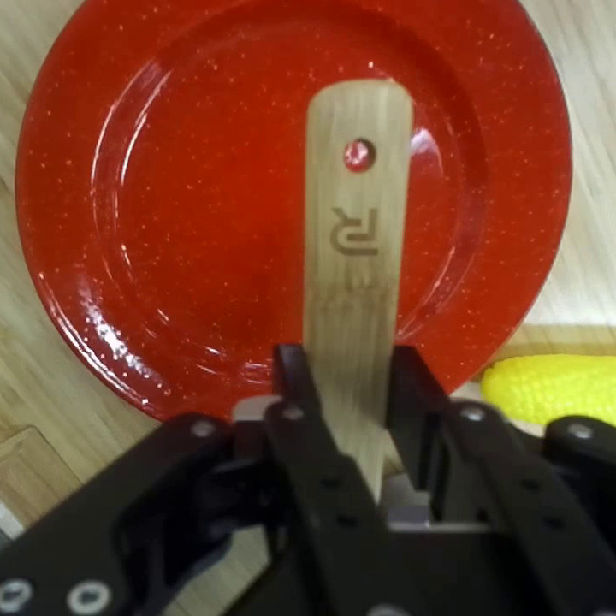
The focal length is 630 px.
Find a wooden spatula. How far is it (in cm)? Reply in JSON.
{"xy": [361, 109], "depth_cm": 14.1}
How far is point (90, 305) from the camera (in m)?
0.321
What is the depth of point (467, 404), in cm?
13.1
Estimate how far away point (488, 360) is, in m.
0.354
